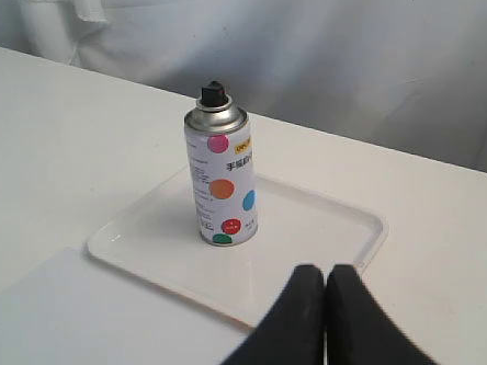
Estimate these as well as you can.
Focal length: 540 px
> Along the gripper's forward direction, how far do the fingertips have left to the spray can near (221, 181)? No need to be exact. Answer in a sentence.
The spray can near (221, 181) lies ahead of the gripper tips, along the gripper axis, by 36 centimeters.
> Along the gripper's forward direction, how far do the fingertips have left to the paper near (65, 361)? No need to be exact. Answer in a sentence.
The paper near (65, 361) lies ahead of the gripper tips, along the gripper axis, by 26 centimeters.
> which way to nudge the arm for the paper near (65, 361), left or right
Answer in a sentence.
To grasp the paper near (65, 361), the jaws have to slide left.
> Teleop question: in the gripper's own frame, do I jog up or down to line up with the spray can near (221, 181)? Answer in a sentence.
In gripper coordinates, pointing straight at the spray can near (221, 181) requires the gripper to move down.
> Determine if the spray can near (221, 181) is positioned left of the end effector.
yep
